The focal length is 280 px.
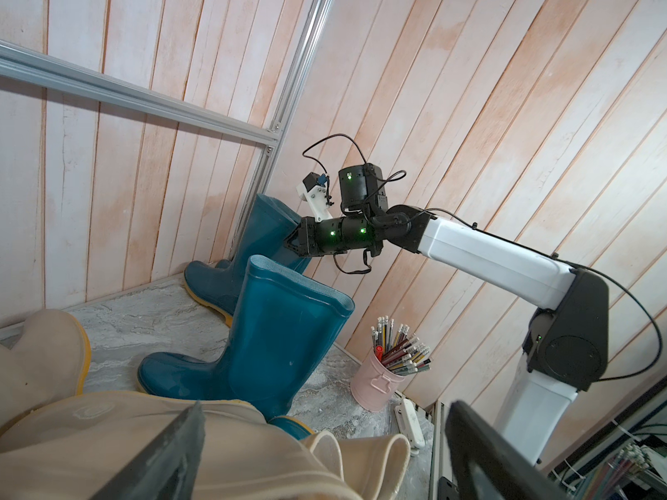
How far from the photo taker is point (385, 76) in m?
0.68

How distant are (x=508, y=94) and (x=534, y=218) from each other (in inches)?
9.94

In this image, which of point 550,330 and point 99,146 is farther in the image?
point 99,146

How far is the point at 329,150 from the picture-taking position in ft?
2.47

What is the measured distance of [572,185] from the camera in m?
0.59

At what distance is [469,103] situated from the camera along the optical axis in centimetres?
63.1

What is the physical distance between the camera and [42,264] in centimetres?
44.4

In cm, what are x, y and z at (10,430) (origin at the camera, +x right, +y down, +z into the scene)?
(-29.7, 15.6, 24.4)

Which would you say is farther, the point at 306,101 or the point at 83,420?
the point at 306,101

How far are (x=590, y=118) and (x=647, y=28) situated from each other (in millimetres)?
147

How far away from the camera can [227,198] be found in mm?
751

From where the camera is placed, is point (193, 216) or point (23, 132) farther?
point (193, 216)

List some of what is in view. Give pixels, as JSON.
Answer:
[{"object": "beige boot", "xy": [254, 454]}]

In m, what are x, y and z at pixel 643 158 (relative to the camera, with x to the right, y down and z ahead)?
(0.587, -0.163, 0.552)

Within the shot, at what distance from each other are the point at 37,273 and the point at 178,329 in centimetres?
23.4

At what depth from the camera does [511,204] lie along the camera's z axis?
63.6 cm

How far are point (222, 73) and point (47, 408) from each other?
22.60 inches

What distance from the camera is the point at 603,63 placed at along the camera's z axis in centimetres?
54.9
